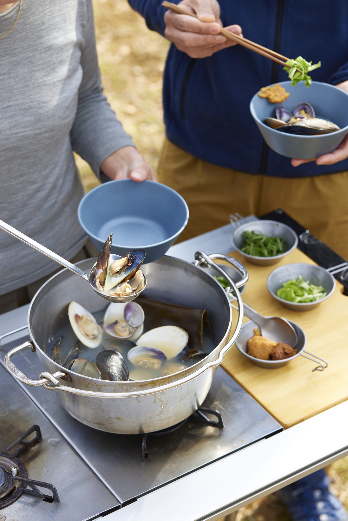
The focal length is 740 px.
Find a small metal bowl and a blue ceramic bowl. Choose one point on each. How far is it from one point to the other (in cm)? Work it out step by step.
Small metal bowl: pixel (276, 363), depth ≈ 101.6 cm
Blue ceramic bowl: pixel (134, 217), depth ≈ 107.1 cm
Gap across the image ≈ 28.5 cm
Depth gap = 107.1 - 101.6 = 5.5 cm
Total distance = √(gap across the image² + depth gap²) = √(28.5² + 5.5²) = 29.0 cm
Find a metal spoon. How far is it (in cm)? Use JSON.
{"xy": [272, 326], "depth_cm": 107.3}
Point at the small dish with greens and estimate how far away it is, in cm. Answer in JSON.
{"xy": [264, 241], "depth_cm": 123.3}
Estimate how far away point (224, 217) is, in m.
1.463
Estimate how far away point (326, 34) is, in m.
1.203
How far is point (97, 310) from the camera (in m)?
1.044
